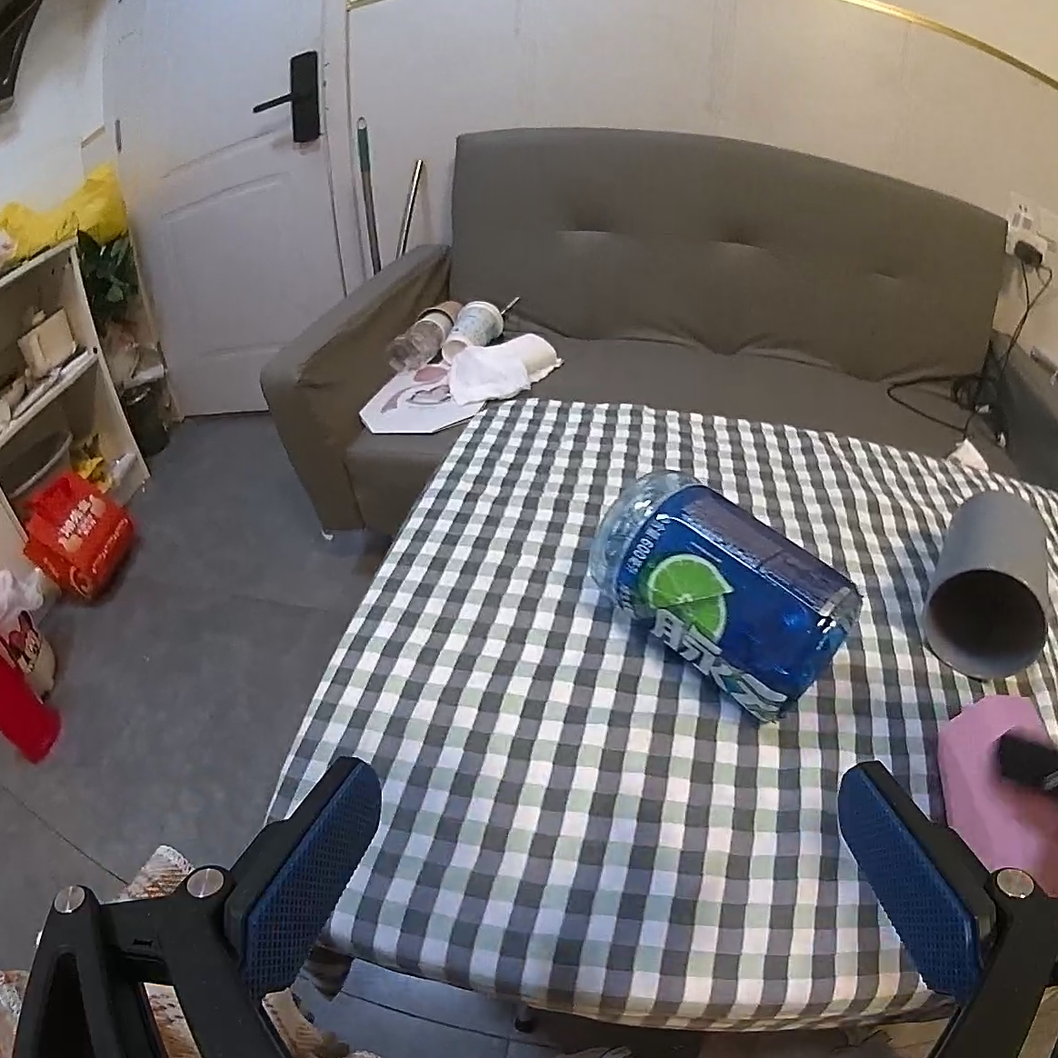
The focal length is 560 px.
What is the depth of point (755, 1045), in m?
0.37
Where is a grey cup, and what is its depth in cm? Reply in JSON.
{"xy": [984, 616], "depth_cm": 27.8}
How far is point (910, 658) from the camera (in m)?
0.27
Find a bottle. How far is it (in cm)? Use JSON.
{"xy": [753, 608], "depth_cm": 21.1}
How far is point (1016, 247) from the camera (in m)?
0.80
